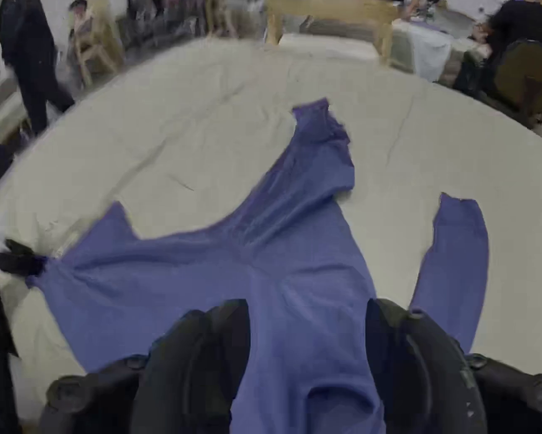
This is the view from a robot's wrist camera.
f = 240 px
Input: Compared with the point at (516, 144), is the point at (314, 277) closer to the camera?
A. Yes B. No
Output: A
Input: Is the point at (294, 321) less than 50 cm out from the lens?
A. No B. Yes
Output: B
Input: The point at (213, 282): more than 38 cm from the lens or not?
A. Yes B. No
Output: B
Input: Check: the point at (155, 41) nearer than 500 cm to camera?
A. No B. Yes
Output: B
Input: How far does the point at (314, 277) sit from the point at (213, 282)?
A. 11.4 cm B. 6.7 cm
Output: A
